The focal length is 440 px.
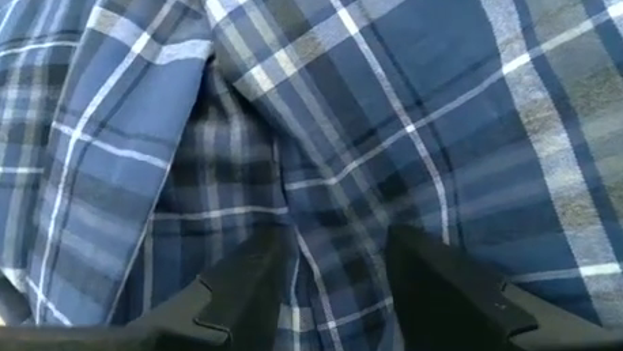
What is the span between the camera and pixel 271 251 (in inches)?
3.48

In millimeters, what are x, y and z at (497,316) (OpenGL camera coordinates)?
(26, -19, -63)

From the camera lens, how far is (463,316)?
0.222ft

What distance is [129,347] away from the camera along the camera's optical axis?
0.03 m

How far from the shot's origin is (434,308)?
0.08 m

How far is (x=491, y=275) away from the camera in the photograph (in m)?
0.08

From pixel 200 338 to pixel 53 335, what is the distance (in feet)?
0.07

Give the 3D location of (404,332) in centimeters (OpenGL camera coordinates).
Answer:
(1.9, -3.2, -9.2)

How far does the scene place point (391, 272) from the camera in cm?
9.9

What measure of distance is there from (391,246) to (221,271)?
0.129ft

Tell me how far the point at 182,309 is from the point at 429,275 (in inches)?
1.68

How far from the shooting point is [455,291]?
7.1 cm

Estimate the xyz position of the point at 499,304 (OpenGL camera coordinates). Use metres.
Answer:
(0.027, -0.019, -0.067)

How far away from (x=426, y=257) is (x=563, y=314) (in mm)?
24

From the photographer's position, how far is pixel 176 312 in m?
0.06

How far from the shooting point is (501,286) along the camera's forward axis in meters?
0.07
